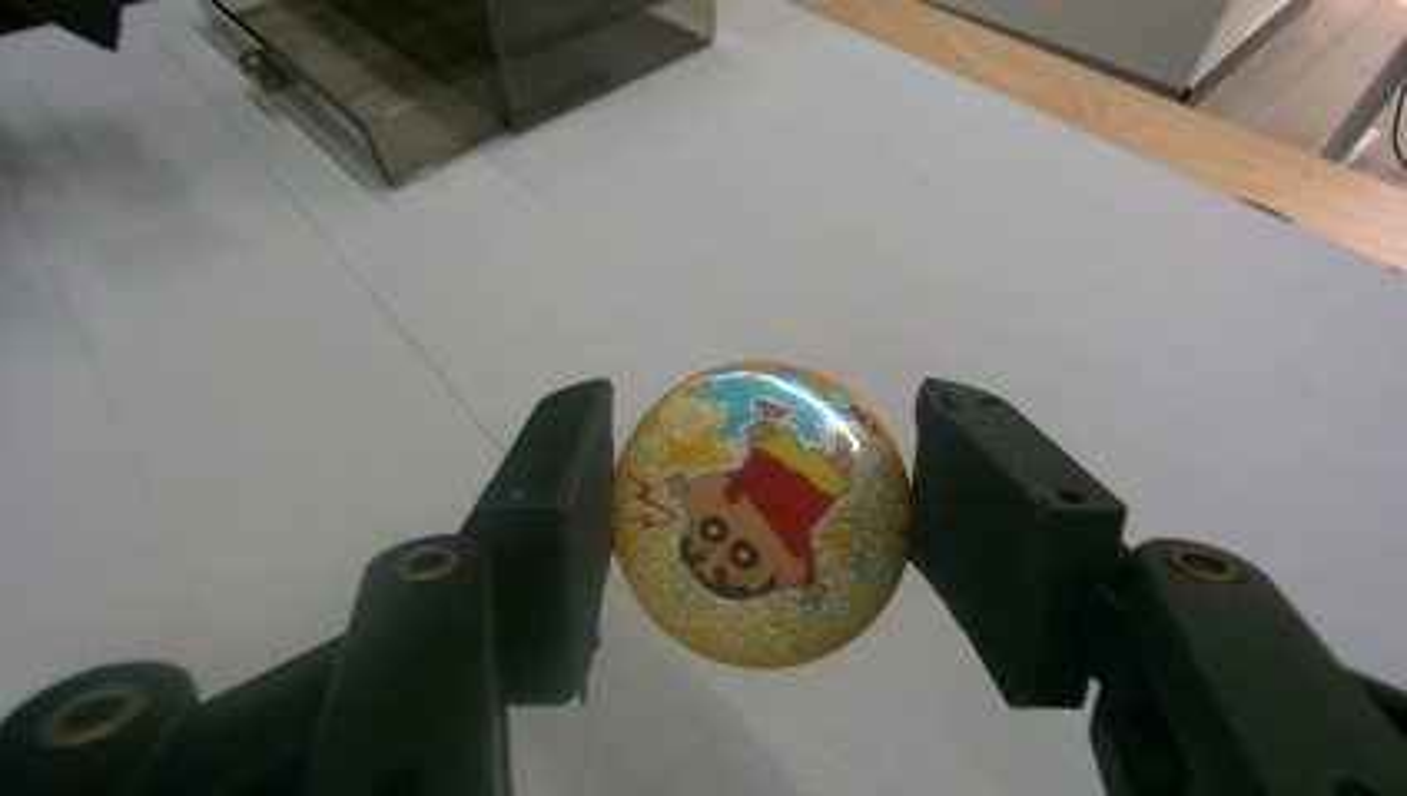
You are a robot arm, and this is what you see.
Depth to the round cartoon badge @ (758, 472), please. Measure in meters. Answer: Approx. 0.085 meters
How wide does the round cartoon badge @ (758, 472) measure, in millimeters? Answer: Approx. 35 millimeters
